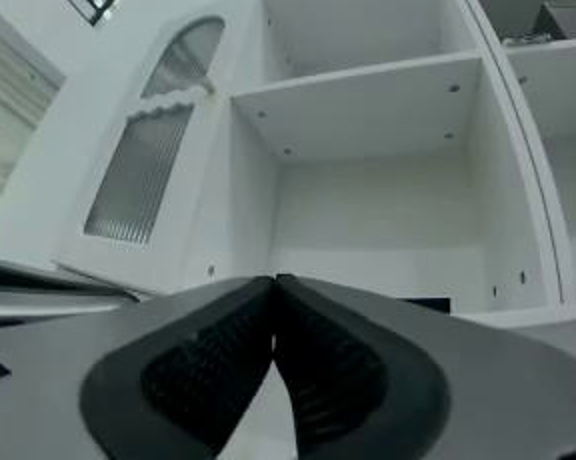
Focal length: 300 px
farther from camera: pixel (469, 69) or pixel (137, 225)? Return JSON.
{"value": "pixel (137, 225)"}
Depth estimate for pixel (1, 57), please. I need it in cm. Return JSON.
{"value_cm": 146.8}
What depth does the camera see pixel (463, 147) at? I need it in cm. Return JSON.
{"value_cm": 51.4}
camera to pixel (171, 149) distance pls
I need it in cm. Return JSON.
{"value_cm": 45.2}
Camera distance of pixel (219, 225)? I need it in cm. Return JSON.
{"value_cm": 44.7}
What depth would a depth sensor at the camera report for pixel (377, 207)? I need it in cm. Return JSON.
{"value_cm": 56.3}
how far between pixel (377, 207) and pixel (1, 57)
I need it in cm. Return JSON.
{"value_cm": 274.4}
